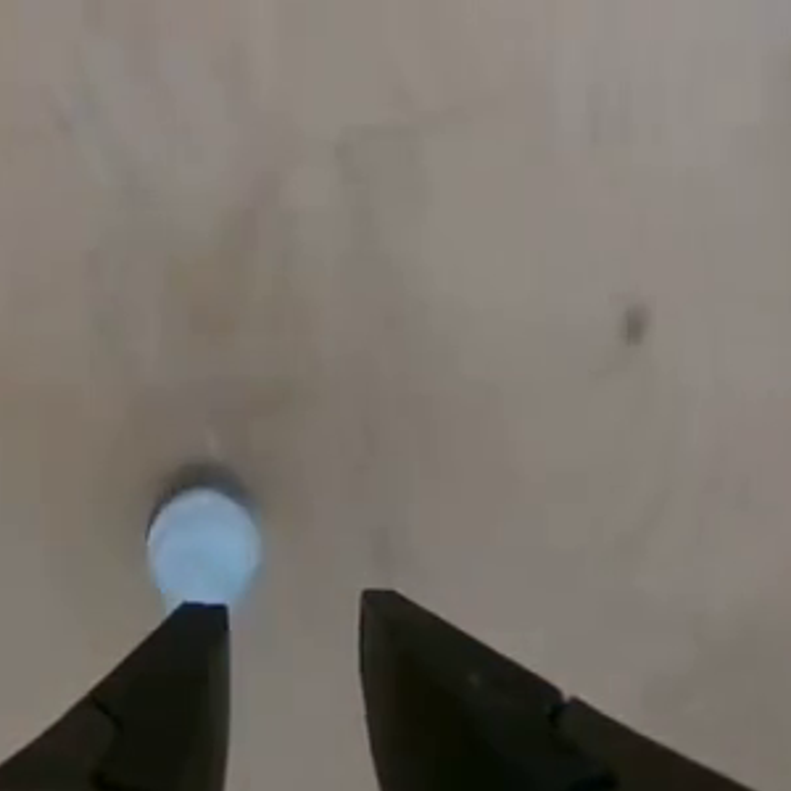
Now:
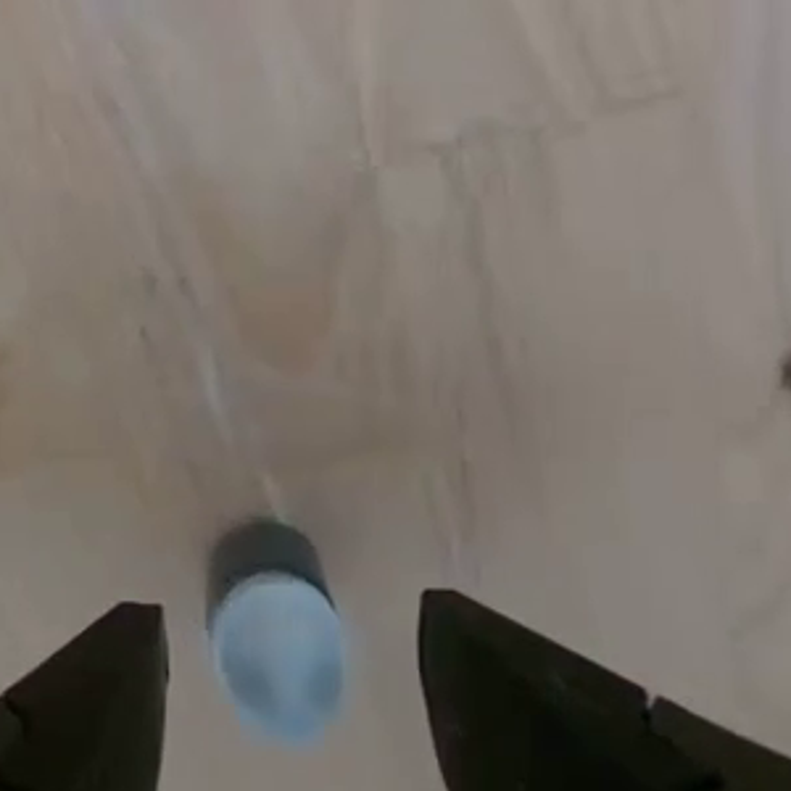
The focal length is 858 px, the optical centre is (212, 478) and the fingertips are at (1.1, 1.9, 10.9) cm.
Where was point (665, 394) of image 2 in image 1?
[530, 350]
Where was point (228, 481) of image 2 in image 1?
[170, 432]
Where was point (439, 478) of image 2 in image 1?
[347, 424]
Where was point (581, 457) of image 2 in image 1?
[464, 406]
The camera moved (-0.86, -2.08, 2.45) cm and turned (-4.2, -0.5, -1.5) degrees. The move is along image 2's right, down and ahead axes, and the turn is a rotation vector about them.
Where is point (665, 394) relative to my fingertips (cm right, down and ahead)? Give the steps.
Same point in image 1: (530, 350)
Lens distortion: small
With the camera's turn undone = (530, 350) rotated by (4.2, 0.5, 1.5) degrees = (547, 293)
Parallax in x = 547 - 665 = -118 px
Pixels from centre = 547 - 212 = 335 px
Depth = (focal length × move right - pixels from centre × move ahead) / parallax = (858 × (-0.86) - 335 × 2.45) / (-118) = (-737.88 - 820.75) / (-118) = -1558.63 / (-118) = 13.2 cm
Right of the camera = (x - centre x) × depth / focal length = (665 - 212) × 13.2 / 858 = 7.0 cm
Down from the camera = (y - centre y) × depth / focal length = (394 - 478) × 13.2 / 858 = -1.3 cm
From the fingertips = (right, down, depth) - fingertips = (7.0, -1.3, 13.2) - (1.1, 1.9, 10.9) = (5.9, -3.2, 2.3) cm
If I closed now, would that point be between the fingertips? no
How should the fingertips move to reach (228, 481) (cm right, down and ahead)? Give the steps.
Same point in image 1: (170, 432)
Lens distortion: small
With the camera's turn undone = (170, 432) rotated by (4.2, 0.5, 1.5) degrees = (179, 368)
Parallax in y = 368 - 481 = -113 px
Pixels from centre = 368 - 478 = -110 px
Depth = (focal length × move down - pixels from centre × move ahead) / parallax = (858 × (-2.08) - (-110) × 2.45) / (-113) = (-1784.64 - (-269.5)) / (-113) = -1515.14 / (-113) = 13.4 cm
Right of the camera = (x - centre x) × depth / focal length = (228 - 212) × 13.4 / 858 = 0.2 cm
Down from the camera = (y - centre y) × depth / focal length = (481 - 478) × 13.4 / 858 = 0.0 cm
From the fingertips = (right, down, depth) - fingertips = (0.2, 0.0, 13.4) - (1.1, 1.9, 10.9) = (-0.9, -1.9, 2.5) cm
If I closed now, would that point be between the fingertips? no
